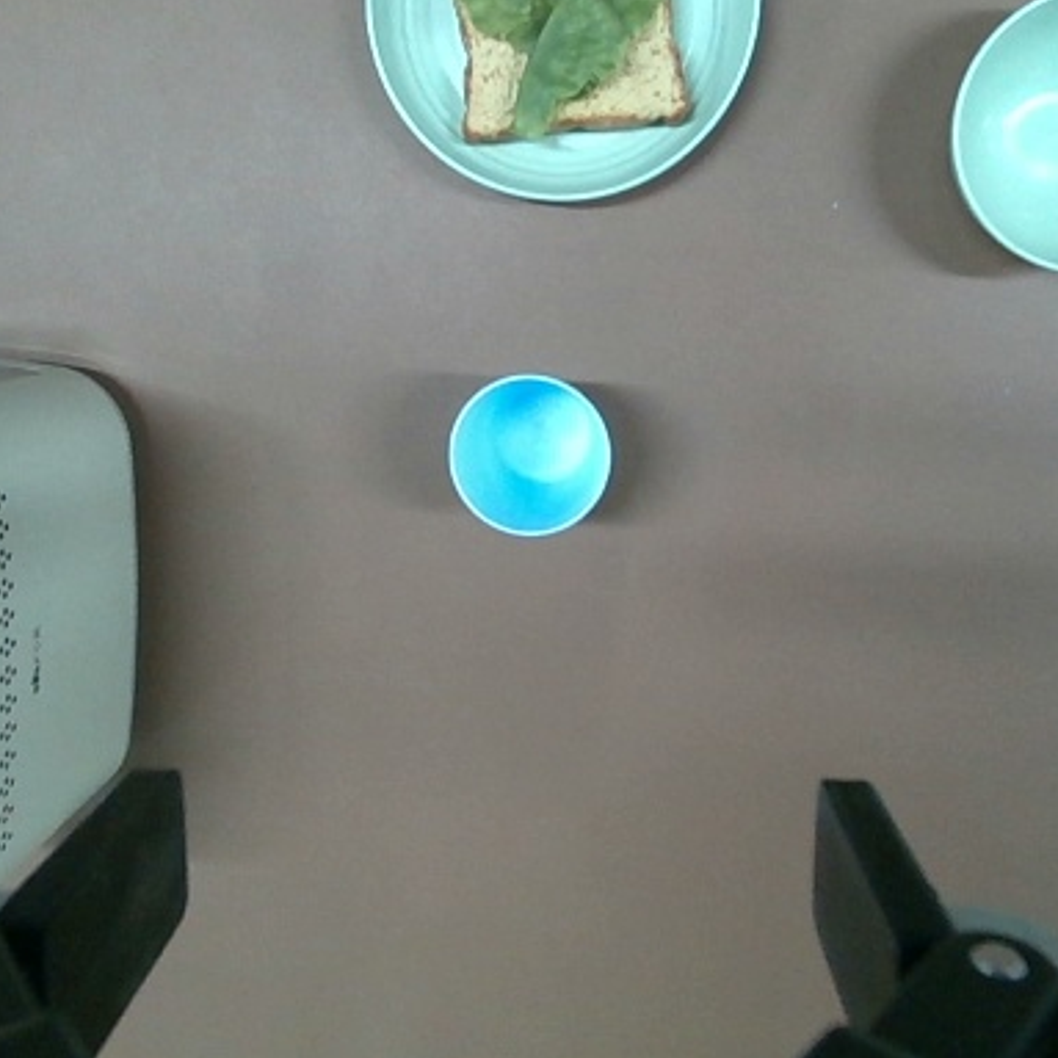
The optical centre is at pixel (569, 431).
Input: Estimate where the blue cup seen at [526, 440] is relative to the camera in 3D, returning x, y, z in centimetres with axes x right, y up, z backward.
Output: (-2.4, -0.5, -58.8)
